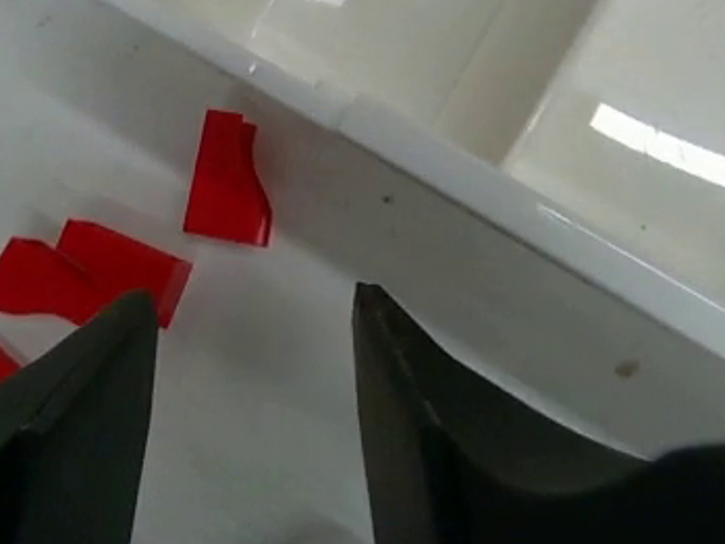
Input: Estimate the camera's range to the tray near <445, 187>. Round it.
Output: 0.12m
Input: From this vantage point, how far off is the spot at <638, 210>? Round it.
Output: 0.20m
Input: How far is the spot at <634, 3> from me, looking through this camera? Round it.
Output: 0.20m
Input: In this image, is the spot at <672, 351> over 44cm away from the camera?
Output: No
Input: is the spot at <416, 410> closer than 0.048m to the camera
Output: No
